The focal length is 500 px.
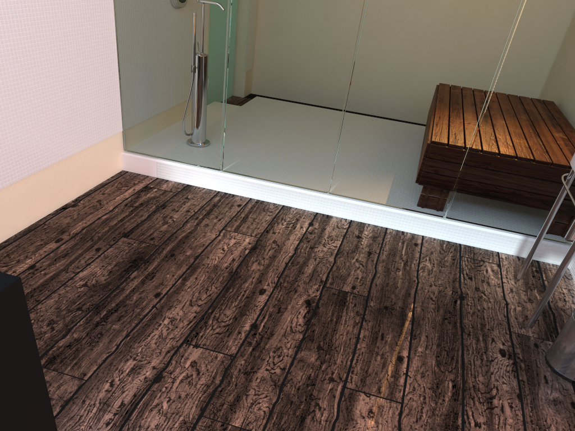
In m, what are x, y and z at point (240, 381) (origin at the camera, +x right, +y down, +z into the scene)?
(-0.17, 0.53, 1.80)

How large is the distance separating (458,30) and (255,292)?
1550 millimetres

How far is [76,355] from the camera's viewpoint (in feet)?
5.97

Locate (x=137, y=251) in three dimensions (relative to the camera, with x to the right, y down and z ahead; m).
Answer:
(-0.74, 0.08, 2.44)

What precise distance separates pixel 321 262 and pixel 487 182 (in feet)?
3.27

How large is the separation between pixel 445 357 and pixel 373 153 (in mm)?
1209

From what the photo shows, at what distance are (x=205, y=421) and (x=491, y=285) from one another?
1.61 meters

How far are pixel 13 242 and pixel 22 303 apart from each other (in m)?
1.67

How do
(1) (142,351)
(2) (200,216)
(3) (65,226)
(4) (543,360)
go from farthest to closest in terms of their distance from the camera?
(2) (200,216) > (3) (65,226) > (4) (543,360) > (1) (142,351)

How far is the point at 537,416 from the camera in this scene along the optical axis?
181 centimetres

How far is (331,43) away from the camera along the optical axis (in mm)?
2528

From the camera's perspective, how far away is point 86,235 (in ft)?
8.24

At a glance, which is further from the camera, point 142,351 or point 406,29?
point 406,29

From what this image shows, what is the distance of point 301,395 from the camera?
1.78 meters

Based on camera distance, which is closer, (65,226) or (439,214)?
(65,226)

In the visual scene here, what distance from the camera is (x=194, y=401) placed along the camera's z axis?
1704 mm

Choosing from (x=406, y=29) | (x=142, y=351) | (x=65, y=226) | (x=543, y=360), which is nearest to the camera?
(x=142, y=351)

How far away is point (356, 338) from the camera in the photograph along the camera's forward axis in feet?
6.76

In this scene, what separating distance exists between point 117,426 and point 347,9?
2.09m

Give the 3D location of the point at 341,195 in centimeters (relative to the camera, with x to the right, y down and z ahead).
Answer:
(32, -24, 294)

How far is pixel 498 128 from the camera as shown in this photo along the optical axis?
2.50 meters

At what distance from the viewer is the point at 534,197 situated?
103 inches

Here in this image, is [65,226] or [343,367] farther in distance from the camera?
[65,226]
